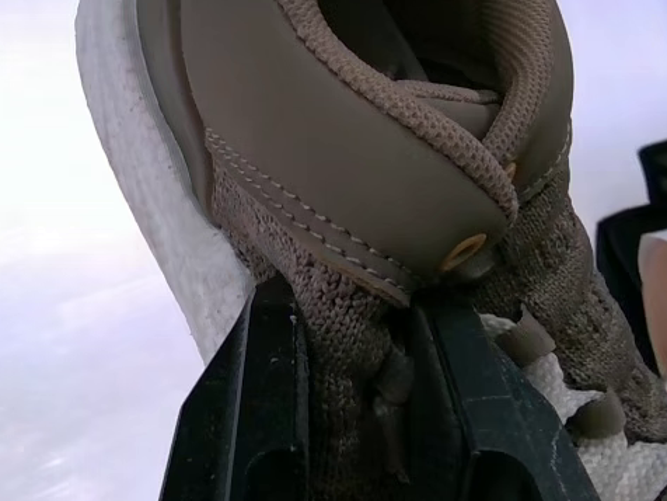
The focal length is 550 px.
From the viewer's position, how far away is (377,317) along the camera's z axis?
78 mm

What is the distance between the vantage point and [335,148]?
72mm

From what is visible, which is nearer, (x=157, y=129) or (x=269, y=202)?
(x=269, y=202)

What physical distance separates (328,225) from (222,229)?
0.031 metres

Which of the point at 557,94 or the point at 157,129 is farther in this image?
the point at 157,129

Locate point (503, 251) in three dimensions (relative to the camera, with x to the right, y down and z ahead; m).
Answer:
(0.026, 0.000, 0.086)

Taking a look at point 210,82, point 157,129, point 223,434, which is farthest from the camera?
point 157,129

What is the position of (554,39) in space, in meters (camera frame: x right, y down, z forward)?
(0.034, -0.032, 0.086)

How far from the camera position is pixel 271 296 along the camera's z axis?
77 millimetres

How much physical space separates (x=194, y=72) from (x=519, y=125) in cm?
5.0

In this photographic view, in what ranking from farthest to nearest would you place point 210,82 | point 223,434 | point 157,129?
point 157,129
point 210,82
point 223,434

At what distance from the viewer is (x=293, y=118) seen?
75 mm

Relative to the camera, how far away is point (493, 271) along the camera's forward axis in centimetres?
8.6

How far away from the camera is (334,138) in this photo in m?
0.072

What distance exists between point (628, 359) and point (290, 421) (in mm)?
69

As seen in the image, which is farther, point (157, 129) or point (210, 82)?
point (157, 129)

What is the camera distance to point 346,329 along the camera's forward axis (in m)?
0.077

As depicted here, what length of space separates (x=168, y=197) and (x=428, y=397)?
0.064 m

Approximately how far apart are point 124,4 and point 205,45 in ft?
0.147

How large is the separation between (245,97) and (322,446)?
5.1 cm

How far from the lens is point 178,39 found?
94mm

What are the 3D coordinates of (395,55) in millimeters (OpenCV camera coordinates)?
(12, -38, 107)

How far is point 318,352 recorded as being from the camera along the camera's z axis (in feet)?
0.254
